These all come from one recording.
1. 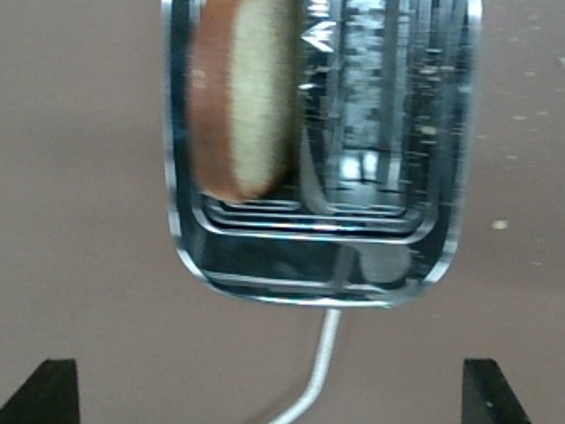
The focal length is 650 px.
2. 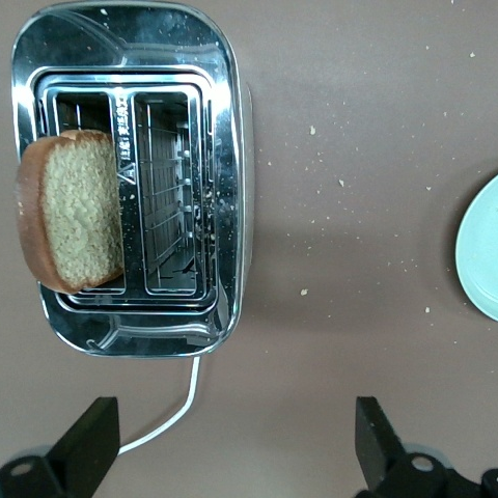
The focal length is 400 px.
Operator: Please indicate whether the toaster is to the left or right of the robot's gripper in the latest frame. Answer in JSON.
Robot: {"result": "left"}
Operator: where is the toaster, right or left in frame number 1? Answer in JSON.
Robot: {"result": "right"}
